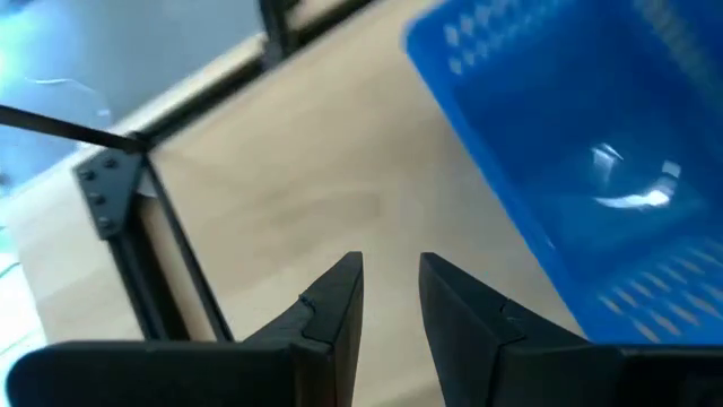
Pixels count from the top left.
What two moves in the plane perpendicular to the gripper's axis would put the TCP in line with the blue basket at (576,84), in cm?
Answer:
right: 11.9, then up: 5.0
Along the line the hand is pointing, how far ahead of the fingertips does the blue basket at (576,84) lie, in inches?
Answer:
5.4
